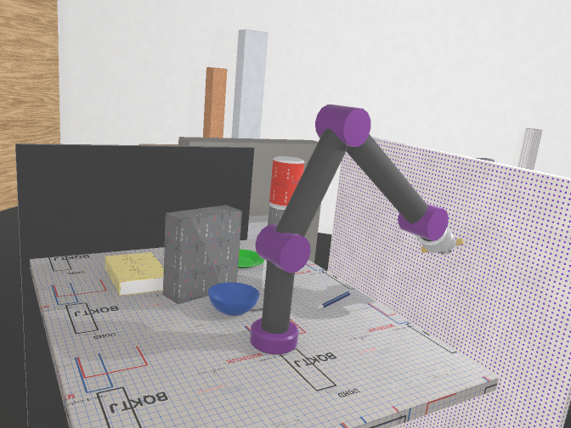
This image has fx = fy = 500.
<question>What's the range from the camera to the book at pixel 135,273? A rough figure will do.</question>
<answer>Approx. 118 cm.</answer>
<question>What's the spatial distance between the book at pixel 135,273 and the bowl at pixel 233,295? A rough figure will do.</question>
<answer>Approx. 24 cm.</answer>
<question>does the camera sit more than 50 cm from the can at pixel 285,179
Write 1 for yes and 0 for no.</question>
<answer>1</answer>
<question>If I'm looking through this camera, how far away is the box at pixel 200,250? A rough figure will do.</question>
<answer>Approx. 112 cm.</answer>
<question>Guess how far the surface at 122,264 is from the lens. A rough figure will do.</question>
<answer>Approx. 122 cm.</answer>
